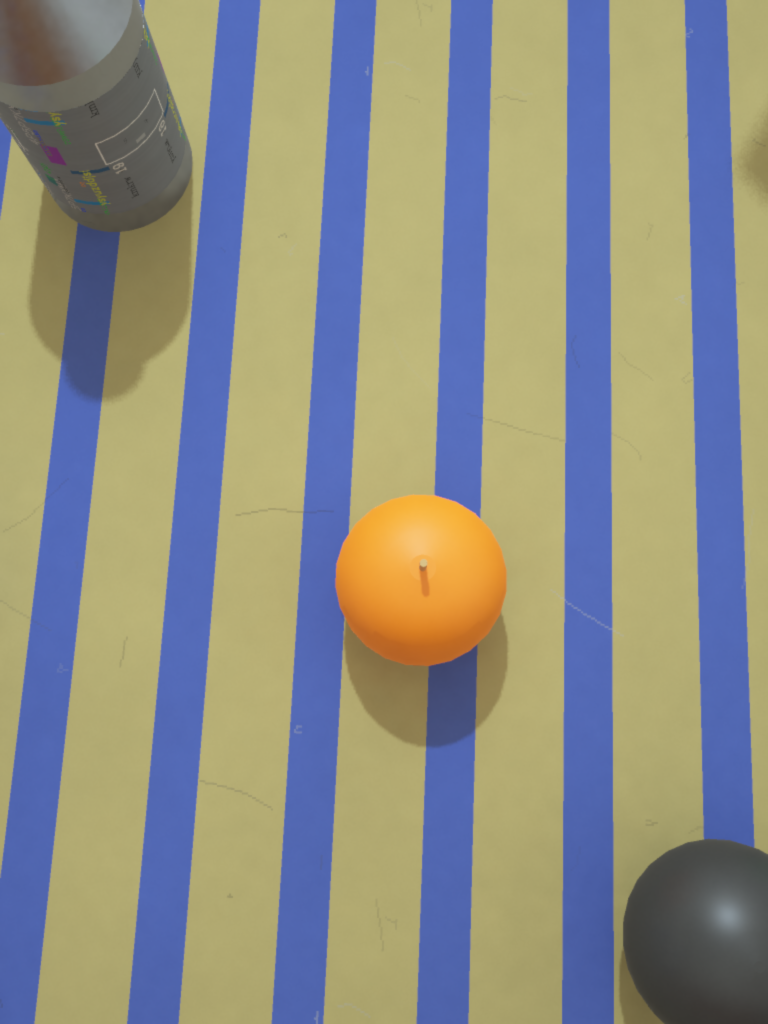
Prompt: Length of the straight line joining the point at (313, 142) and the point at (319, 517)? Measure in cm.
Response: Just about 16.4cm.

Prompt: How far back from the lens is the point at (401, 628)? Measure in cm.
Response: The camera is 32.7cm from the point at (401, 628).

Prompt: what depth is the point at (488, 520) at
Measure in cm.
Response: I'd say 38.5cm.

